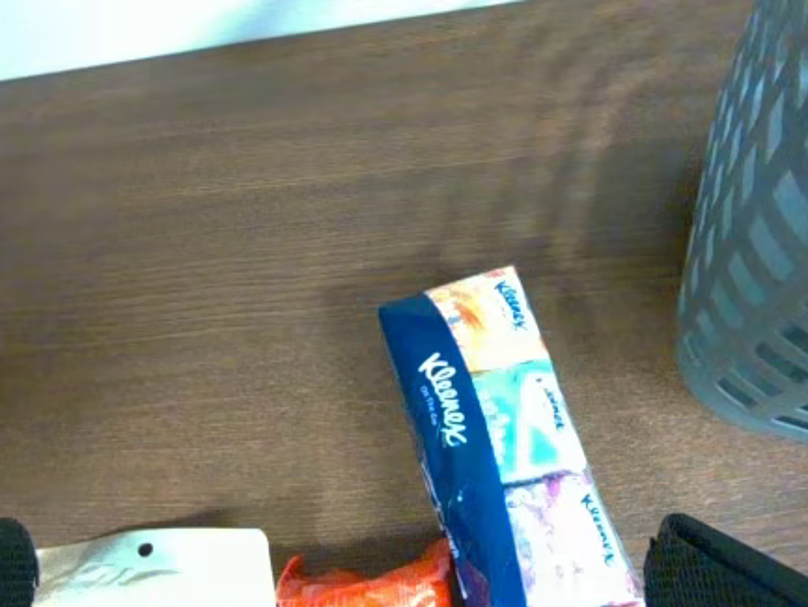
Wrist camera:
### How much lateral travel brings the tool tip in line with the glossy tissue pack near [549, 587]? Report lengths in m.
Looks like 0.077 m to the right.

### How far forward is the glossy tissue pack near [549, 587], measured from the fingertips along where the gripper points? Report lengths in m.
0.102 m or so.

